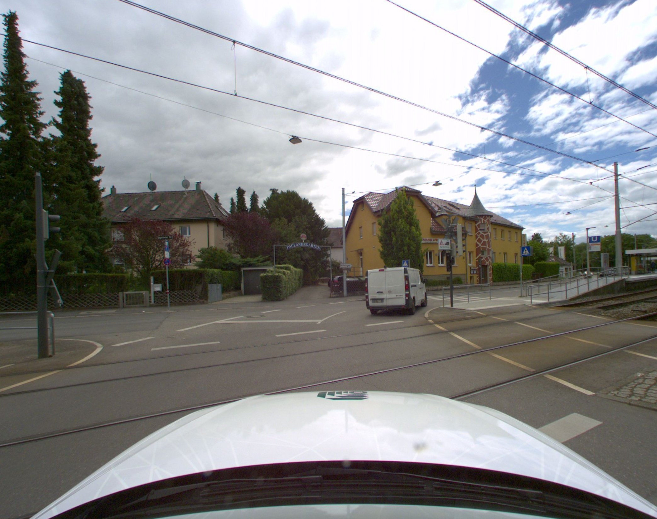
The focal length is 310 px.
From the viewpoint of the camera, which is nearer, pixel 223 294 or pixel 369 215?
pixel 223 294

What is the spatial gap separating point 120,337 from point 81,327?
4.35 metres

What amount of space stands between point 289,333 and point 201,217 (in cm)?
2603

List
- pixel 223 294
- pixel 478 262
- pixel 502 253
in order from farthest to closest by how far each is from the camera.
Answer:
1. pixel 502 253
2. pixel 478 262
3. pixel 223 294

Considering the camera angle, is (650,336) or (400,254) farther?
(400,254)

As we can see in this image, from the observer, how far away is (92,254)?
1985 centimetres

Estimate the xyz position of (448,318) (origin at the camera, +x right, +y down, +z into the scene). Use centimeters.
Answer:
(427, 207, 1064)

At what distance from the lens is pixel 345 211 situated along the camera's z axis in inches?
970

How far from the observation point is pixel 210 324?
11.6 metres

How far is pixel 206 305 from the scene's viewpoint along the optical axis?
63.9 feet

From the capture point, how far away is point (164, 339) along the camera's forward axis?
8.50 meters

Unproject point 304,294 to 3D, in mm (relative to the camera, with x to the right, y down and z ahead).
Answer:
(-2125, 3075, 27021)

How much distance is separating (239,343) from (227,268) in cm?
1924

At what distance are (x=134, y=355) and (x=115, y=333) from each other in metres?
4.45

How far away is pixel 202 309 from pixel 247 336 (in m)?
10.8

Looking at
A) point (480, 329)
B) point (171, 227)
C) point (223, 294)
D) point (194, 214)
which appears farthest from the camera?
point (194, 214)

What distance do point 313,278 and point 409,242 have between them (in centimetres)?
2014

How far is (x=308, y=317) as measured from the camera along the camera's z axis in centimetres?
1242

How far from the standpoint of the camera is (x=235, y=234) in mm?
31095

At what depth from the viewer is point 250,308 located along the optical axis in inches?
719

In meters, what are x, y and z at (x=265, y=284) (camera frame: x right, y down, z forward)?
(-4.44, 1.77, 21.82)

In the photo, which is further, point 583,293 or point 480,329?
point 583,293

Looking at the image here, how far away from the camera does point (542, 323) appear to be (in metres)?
8.84
